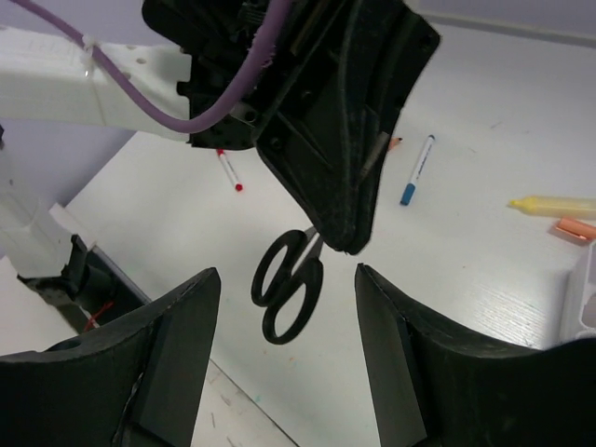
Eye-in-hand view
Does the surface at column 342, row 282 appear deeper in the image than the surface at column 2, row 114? yes
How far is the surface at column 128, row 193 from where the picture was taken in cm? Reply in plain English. I'd say 71.6 centimeters.
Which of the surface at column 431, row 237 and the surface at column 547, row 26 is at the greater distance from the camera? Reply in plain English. The farther one is the surface at column 547, row 26.
